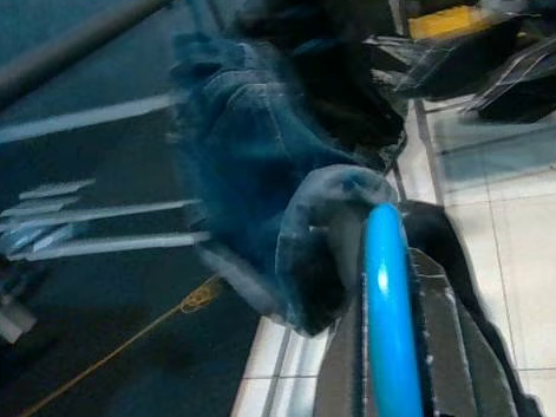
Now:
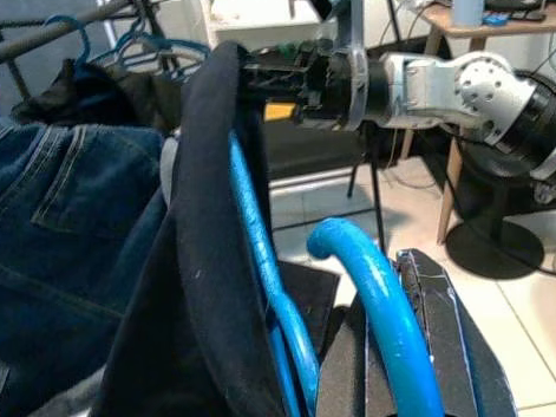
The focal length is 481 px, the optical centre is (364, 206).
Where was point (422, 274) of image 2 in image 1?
on the gripper
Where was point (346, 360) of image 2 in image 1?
on the gripper
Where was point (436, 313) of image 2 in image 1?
on the gripper
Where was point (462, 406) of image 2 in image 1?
on the gripper
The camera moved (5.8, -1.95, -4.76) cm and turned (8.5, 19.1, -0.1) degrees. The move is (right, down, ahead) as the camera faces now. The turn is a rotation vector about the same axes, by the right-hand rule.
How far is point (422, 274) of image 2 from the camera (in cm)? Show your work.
In image 1: it moves with the camera, so can't triangulate
Depth ≈ 8.8 cm
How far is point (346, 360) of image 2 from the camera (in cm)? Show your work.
In image 1: it moves with the camera, so can't triangulate
Depth ≈ 7.3 cm
